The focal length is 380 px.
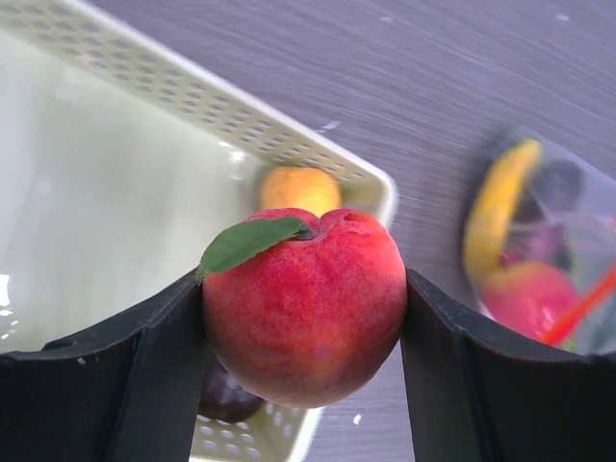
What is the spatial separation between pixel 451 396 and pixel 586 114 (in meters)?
0.542

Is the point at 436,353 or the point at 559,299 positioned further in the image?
the point at 559,299

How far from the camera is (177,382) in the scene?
10.3 centimetres

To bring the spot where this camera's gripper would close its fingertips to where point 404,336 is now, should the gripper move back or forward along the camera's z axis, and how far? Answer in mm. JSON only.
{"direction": "back", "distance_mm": 25}

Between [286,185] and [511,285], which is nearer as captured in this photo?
[286,185]

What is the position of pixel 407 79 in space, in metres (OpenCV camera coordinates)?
(0.096, -0.149, 0.365)

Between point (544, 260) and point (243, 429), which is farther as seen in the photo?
point (544, 260)

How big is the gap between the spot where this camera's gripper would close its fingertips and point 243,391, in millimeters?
138

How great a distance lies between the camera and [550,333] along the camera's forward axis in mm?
291

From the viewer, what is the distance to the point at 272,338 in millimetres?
105

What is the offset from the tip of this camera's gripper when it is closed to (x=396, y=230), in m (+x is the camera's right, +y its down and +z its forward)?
(0.087, -0.019, 0.215)

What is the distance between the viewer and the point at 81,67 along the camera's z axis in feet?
0.828

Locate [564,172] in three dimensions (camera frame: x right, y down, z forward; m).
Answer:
(0.236, -0.055, 0.344)

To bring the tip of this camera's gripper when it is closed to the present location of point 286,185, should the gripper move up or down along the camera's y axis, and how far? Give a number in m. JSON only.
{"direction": "up", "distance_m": 0.050}

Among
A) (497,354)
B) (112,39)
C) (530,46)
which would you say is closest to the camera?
(497,354)

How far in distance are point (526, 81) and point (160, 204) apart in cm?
42.3

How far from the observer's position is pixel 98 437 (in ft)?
0.225

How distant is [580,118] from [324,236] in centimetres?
51.3

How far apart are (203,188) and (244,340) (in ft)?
0.663

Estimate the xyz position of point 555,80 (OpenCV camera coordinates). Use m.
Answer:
(0.300, -0.184, 0.452)

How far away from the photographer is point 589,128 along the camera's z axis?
0.481 m

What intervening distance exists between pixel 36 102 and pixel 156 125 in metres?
0.074

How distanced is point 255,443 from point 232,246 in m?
0.194

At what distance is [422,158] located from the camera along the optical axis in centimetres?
37.5

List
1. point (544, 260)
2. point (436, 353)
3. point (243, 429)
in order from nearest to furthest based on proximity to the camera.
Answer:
1. point (436, 353)
2. point (243, 429)
3. point (544, 260)

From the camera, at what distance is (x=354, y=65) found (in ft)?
1.119

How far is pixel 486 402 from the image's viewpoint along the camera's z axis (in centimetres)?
6.9
